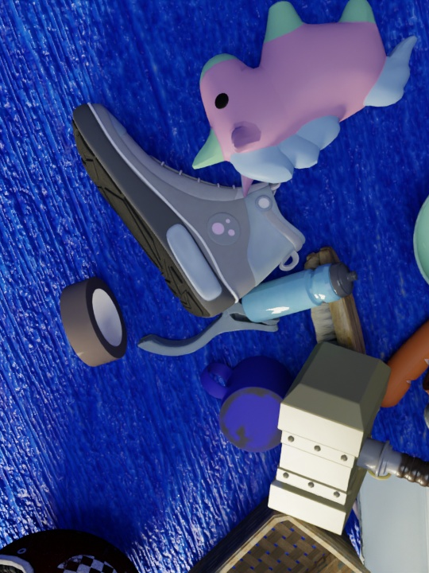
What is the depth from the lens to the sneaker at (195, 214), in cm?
75.9
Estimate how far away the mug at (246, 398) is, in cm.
82.5
